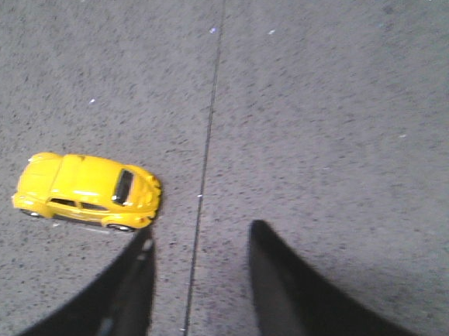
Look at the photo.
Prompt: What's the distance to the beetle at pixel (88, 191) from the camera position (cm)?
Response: Roughly 26.1 cm from the viewpoint.

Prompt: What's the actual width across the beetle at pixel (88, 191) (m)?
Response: 0.049 m or so.

